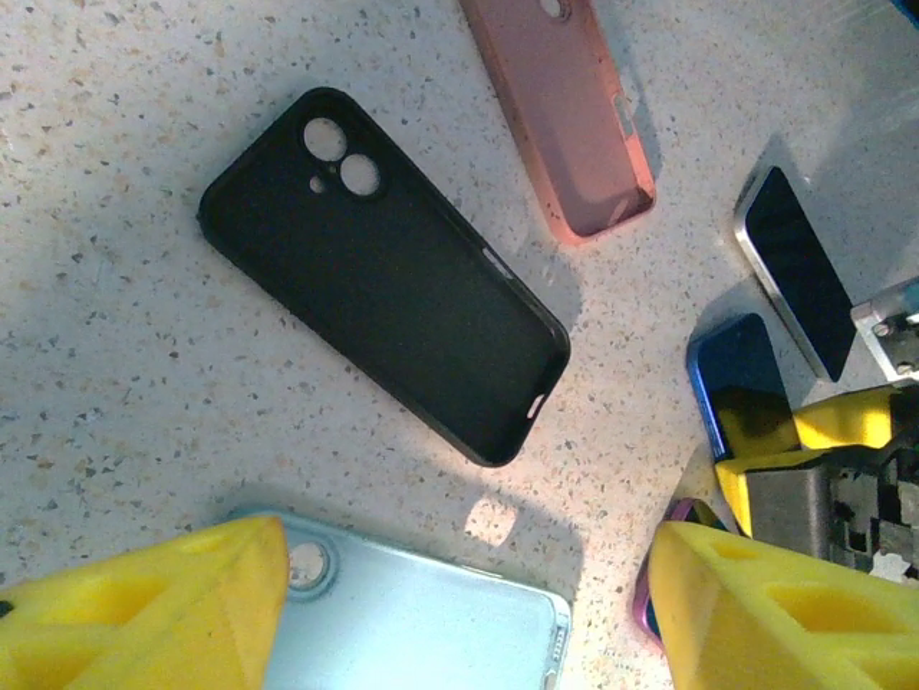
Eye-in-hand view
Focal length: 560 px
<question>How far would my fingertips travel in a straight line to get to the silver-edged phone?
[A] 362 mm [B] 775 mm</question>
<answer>A</answer>
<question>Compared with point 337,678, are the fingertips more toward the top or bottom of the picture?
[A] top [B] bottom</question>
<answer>A</answer>
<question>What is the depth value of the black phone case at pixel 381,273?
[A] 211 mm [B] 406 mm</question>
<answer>A</answer>
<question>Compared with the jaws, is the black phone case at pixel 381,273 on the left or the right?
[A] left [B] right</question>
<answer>A</answer>
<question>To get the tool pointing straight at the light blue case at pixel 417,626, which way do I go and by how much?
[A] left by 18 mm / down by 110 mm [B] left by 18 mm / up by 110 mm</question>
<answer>A</answer>
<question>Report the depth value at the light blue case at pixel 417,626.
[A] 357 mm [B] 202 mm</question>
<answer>B</answer>
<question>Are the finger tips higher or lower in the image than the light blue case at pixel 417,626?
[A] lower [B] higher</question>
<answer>B</answer>
